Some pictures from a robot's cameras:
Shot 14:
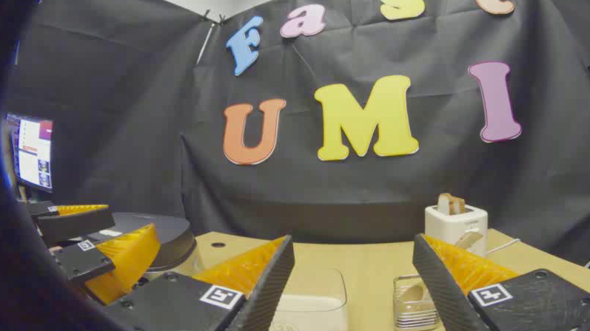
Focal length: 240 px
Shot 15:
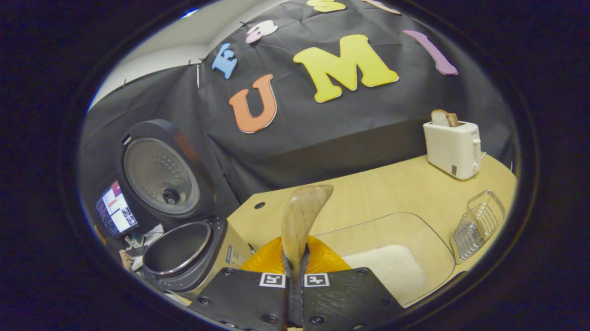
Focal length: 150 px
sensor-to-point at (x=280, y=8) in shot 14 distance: 104.4cm
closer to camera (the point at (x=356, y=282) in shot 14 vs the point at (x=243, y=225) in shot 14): the point at (x=356, y=282) in shot 14
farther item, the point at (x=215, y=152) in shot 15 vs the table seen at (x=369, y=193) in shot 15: the point at (x=215, y=152) in shot 15
